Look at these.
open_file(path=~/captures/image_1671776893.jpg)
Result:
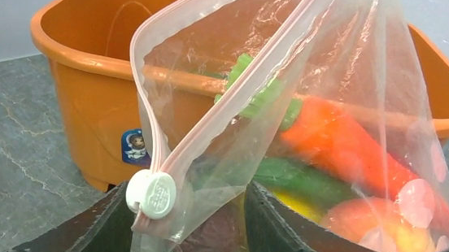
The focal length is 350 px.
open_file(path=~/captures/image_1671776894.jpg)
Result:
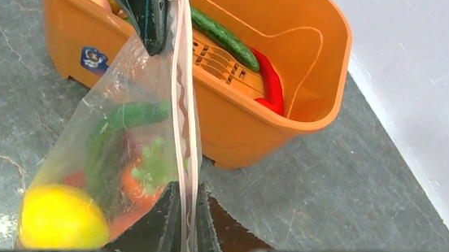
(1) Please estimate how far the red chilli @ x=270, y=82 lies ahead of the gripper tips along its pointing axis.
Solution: 35.4cm
